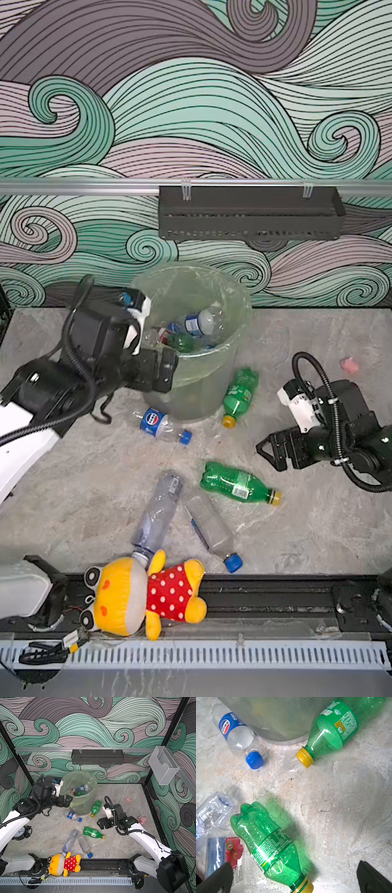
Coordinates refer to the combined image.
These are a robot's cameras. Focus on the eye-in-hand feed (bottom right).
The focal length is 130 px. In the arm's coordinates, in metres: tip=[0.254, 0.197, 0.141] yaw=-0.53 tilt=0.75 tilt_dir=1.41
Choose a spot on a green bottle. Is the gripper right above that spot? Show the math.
Green bottle: pixel (340, 724)
Going straight down, the gripper lands at: (318, 844)
Offset right in the image ≈ 0.047 m
Offset up in the image ≈ 0.157 m
Image right, in the arm's axes = (cos(yaw), sin(yaw)) = (cos(-0.53), sin(-0.53)) = (0.863, -0.506)
Image up, in the arm's axes = (-sin(yaw), cos(yaw)) = (0.506, 0.863)
Move = offset right · image right + offset up · image up = 0.047 · (0.863, -0.506) + 0.157 · (0.506, 0.863) = (0.120, 0.112) m
Target = tip + move = (0.254, 0.197) + (0.120, 0.112) = (0.374, 0.309) m
Length of the move = √(0.120² + 0.112²) = 0.164 m
Lined up (within 0.02 m)? 0.164 ≥ 0.02, so no
